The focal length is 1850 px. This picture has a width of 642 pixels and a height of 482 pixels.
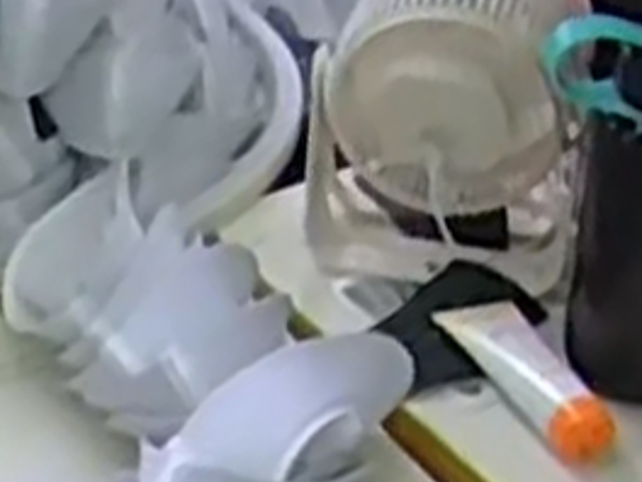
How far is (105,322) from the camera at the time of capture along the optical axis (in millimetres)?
1002

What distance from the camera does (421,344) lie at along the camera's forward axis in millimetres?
1086

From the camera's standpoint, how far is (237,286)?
3.585ft

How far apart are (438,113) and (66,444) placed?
290 millimetres

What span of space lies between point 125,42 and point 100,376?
0.27m

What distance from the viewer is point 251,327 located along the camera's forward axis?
1.05m

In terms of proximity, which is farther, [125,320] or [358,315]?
[358,315]

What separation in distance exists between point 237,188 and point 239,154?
1.85 inches

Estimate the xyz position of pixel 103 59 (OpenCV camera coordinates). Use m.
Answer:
(-0.137, -0.114, 1.173)

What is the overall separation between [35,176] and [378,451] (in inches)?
12.46

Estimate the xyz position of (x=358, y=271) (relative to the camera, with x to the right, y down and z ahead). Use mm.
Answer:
(24, 19, 1167)

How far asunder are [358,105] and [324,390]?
232mm

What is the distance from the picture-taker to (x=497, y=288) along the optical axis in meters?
1.15

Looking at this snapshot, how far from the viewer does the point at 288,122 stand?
4.288 feet

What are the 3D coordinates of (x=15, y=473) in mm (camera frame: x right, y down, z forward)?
(-169, 129, 1017)

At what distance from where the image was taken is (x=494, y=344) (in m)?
1.05

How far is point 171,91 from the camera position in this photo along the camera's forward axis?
1217 millimetres

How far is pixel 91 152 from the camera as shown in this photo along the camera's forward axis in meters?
1.19

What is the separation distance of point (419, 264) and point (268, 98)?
22.2 cm
